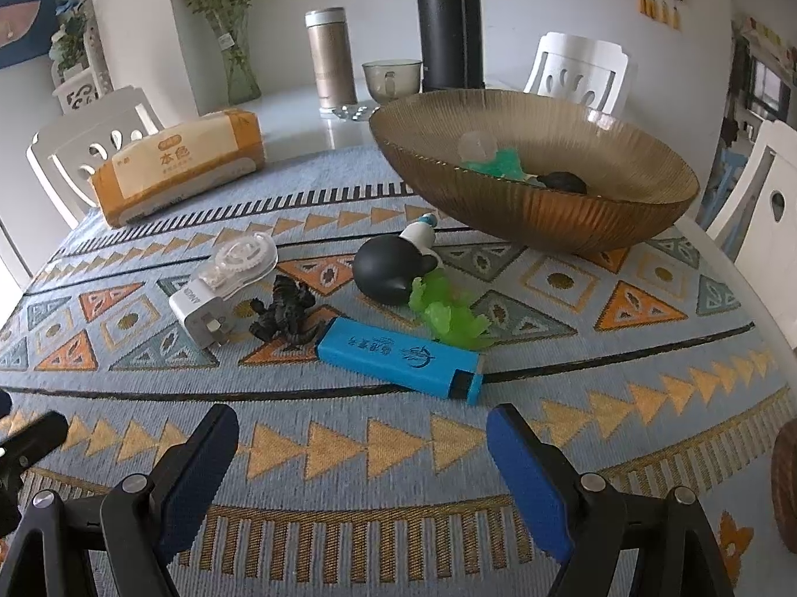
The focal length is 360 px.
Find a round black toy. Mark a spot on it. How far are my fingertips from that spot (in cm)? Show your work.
Where the fingertips would meet: at (362, 411), depth ≈ 12.9 cm
Round black toy: at (391, 272), depth ≈ 18.0 cm
Forward = object depth − fingertip depth = 18.0 − 12.9 = 5.1 cm
Right of the fingertips ≈ 1.5 cm
Down from the fingertips ≈ -5.7 cm
Distance = √(forward² + right² + down²) = √(5.1² + 1.5² + (-5.7)²) = 7.8 cm
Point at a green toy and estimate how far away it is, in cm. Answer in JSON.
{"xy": [449, 316], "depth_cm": 16.4}
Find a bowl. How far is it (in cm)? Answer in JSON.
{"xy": [531, 202], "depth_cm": 15.3}
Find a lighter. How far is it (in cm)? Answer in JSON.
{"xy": [400, 359], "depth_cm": 15.9}
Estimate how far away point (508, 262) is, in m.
0.217
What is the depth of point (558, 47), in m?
0.568
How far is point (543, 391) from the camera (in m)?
0.150
